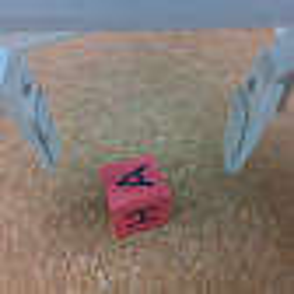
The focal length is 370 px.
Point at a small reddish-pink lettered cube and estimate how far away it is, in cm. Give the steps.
Position in the image: (138, 194)
Opposite edges: (130, 163), (146, 227)
Size in pixels = sqrt((146 - 130)^2 + (227 - 163)^2) = 66 px
True size ≈ 4.1 cm
Depth = focal length * true size / size in pixels = 370 * 4.1 / 66 = 23.0 cm
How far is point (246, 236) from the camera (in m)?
0.24
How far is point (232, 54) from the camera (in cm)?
37.4
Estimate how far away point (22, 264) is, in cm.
22.2
